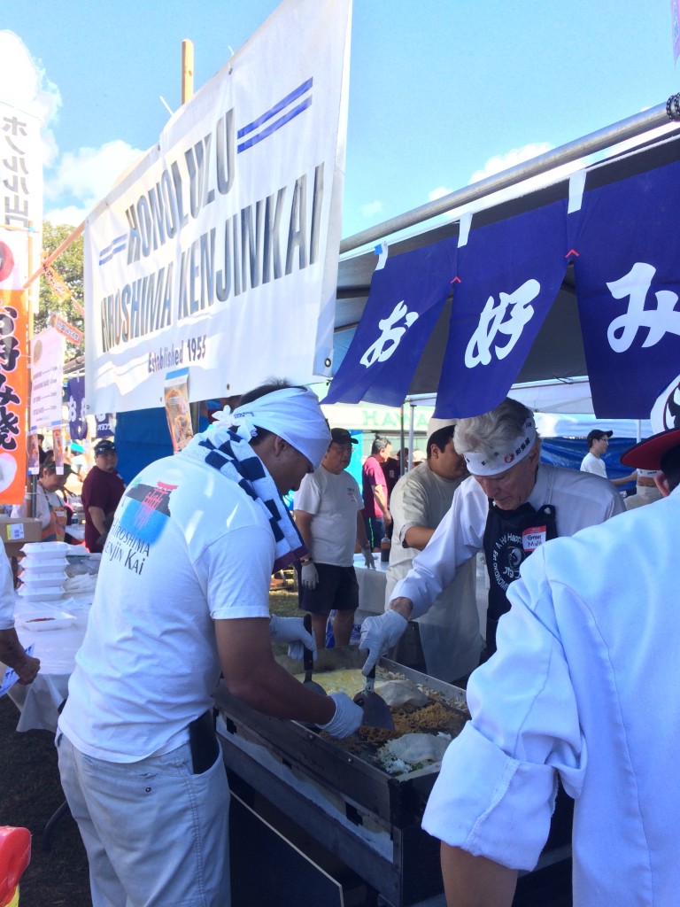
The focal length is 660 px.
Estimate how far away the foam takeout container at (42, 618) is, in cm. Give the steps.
Opposite edges: (16, 617), (75, 618)
Physical size ≈ 34.5 cm
Size in pixels = √((75 − 16)² + (618 − 617)²) = 59 px
Depth = focal length × physical size ÷ size in pixels = 660 × 34.5 ÷ 59 = 385.9 cm
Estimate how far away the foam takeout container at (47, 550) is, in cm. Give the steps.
Opposite edges: (20, 551), (68, 549)
Physical size ≈ 32.7 cm
Size in pixels = √((68 − 20)² + (551 − 549)²) = 48 px
Depth = focal length × physical size ÷ size in pixels = 660 × 32.7 ÷ 48 = 449.6 cm
